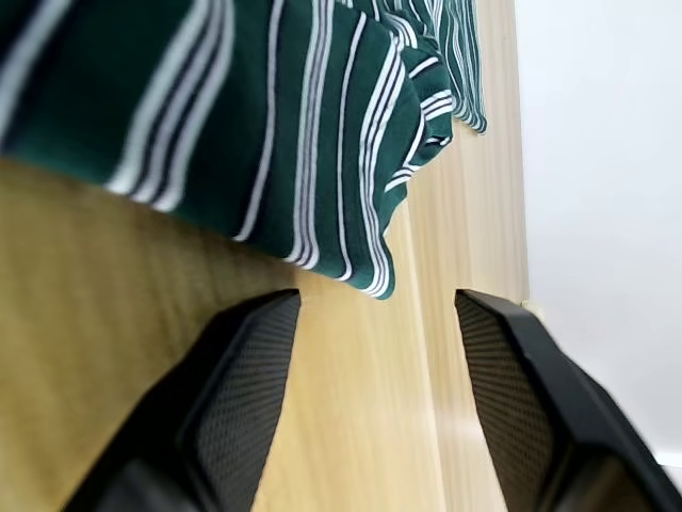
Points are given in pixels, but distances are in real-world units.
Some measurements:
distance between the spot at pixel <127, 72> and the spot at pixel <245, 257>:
5.0 cm
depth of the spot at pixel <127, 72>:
6.8 cm
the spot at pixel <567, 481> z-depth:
5.1 cm
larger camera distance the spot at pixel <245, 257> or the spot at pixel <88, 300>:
The spot at pixel <245, 257>
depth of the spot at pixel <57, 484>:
6.9 cm
